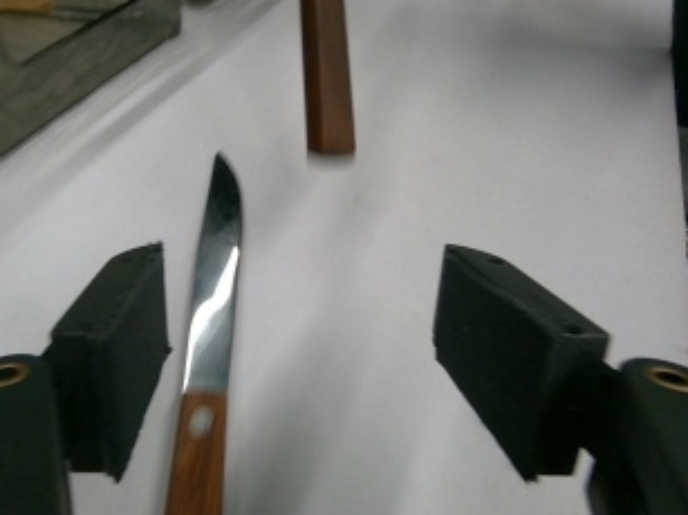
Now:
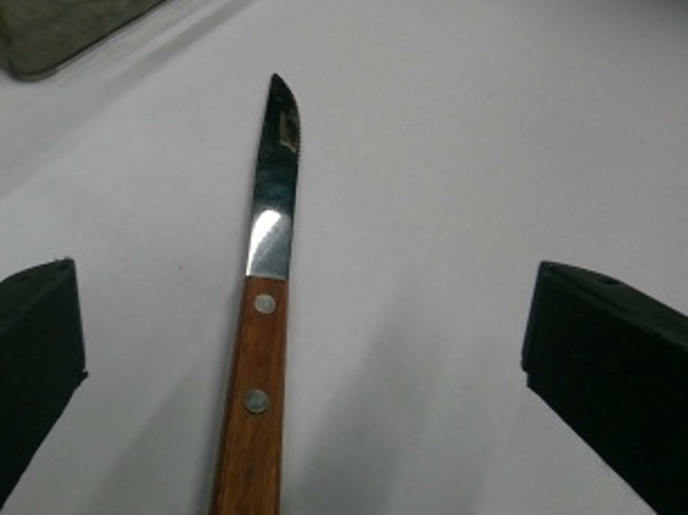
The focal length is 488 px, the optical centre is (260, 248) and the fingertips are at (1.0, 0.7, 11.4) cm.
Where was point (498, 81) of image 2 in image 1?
[442, 144]
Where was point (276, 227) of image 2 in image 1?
[214, 319]
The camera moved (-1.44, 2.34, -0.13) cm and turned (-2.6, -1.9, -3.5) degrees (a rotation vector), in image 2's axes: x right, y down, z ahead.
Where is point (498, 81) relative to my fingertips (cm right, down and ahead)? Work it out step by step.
Match in image 1: (442, 144)
Lens distortion: small
Corrected for the turn = (442, 144) rotated by (2.6, 1.9, 3.5) degrees = (470, 131)
Parallax in y = 131 - 81 = 50 px
Pixels from centre = 131 - 248 = -117 px
Depth = (focal length · move down - pixels from centre · move ahead) / parallax = (488 · 2.34 - (-117) · (-0.13)) / 50 = (1141.92 - 15.21) / 50 = 1126.71 / 50 = 22.5 cm
Right of the camera = (x - centre x) · depth / focal length = (498 - 260) · 22.5 / 488 = 11.0 cm
Down from the camera = (y - centre y) · depth / focal length = (81 - 248) · 22.5 / 488 = -7.7 cm
From the fingertips = (right, down, depth) - fingertips = (11.0, -7.7, 22.5) - (1.0, 0.7, 11.4) = (10.0, -8.4, 11.1) cm
Is that point where the fingertips would close? no
